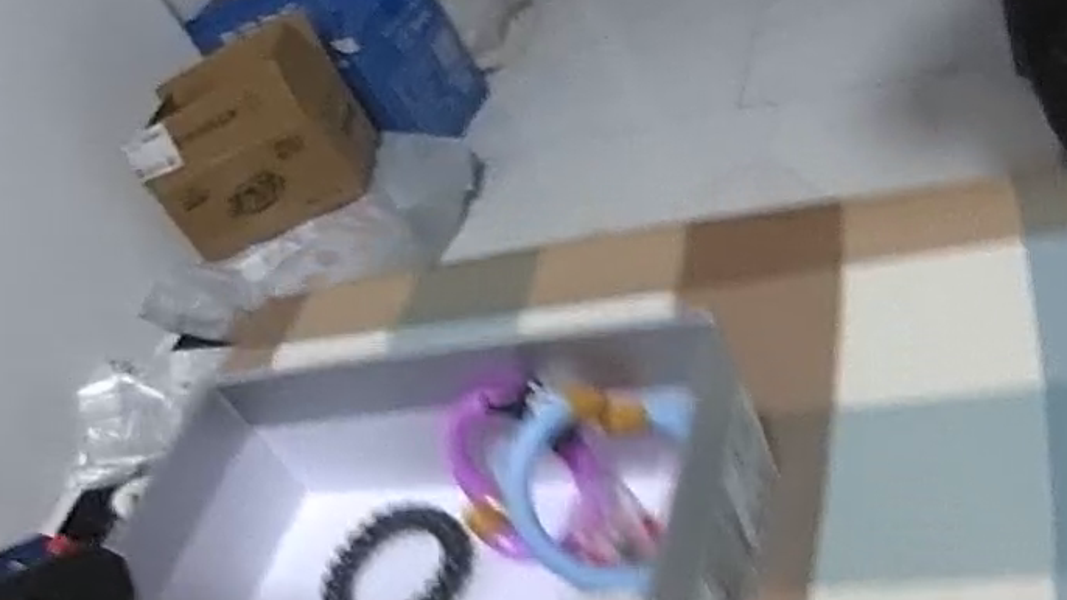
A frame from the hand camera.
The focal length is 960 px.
Identify the direction, left or right, in which the box located at <255, 142> must move to be horizontally centred in the picture.
A: left B: right
B
Looking at this image, is the box located at <255, 142> too wide for a gripper whose fingers open to 0.2m?
A: Yes B: No
A
